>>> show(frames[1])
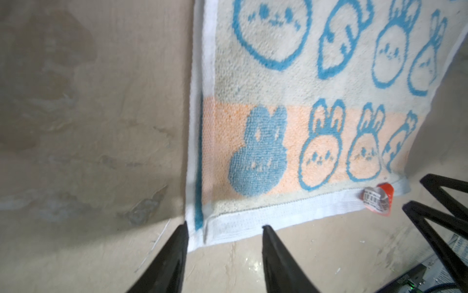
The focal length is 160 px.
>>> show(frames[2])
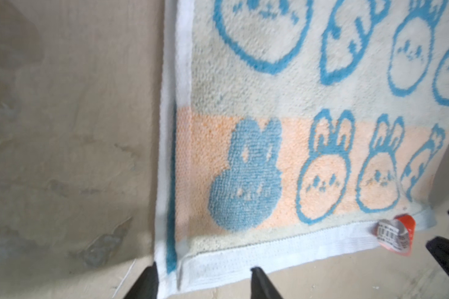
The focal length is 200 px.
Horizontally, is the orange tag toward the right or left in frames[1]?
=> right
